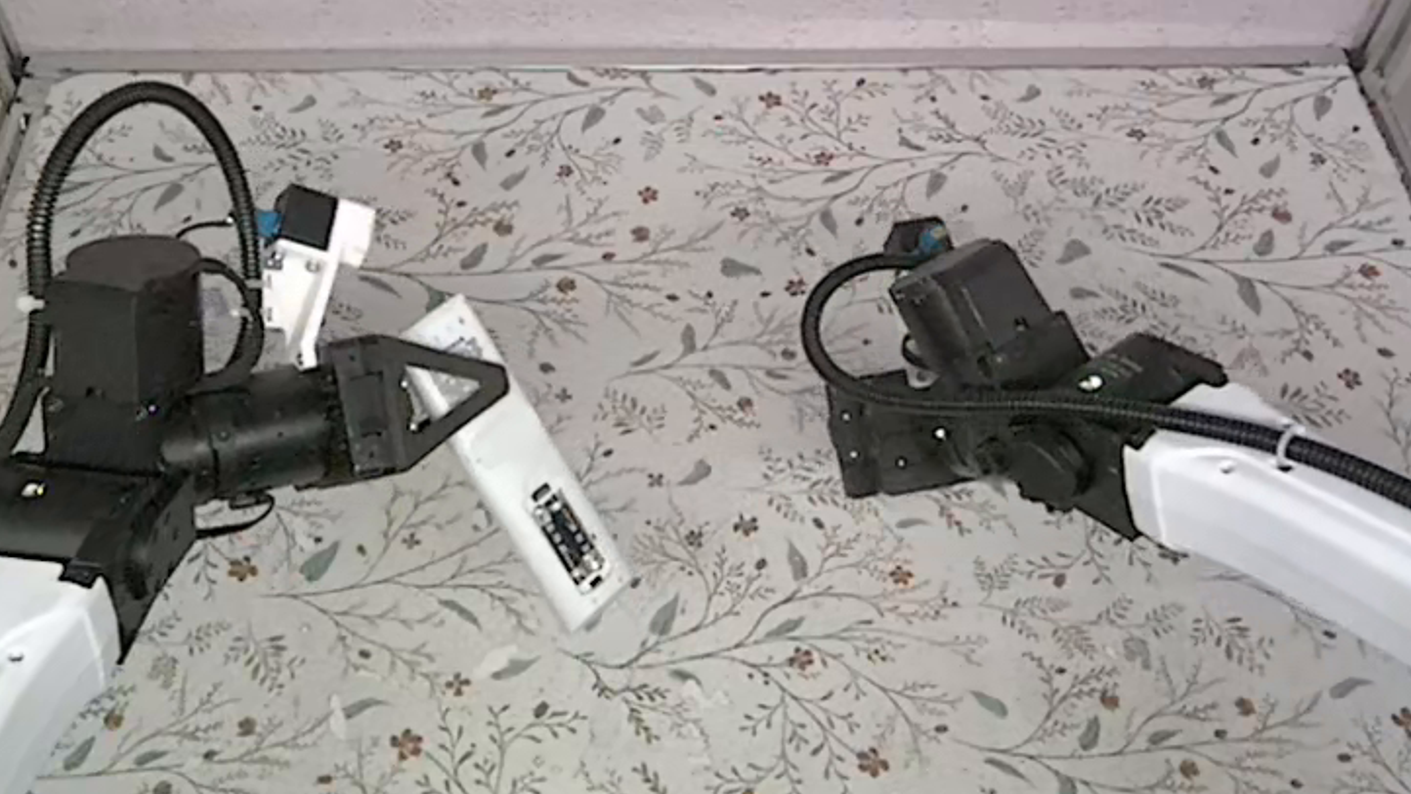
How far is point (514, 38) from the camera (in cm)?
127.2
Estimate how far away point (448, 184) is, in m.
1.150
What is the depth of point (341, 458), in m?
0.682
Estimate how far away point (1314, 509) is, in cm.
54.3
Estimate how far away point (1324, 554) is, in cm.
53.7
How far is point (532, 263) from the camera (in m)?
1.103
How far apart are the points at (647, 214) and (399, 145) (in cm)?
21.4
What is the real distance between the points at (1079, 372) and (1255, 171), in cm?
60.8
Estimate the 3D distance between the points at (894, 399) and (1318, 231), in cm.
51.0
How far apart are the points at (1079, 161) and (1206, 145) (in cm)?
10.9
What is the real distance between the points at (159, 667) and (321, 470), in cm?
30.8
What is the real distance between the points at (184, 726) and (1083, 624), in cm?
56.1
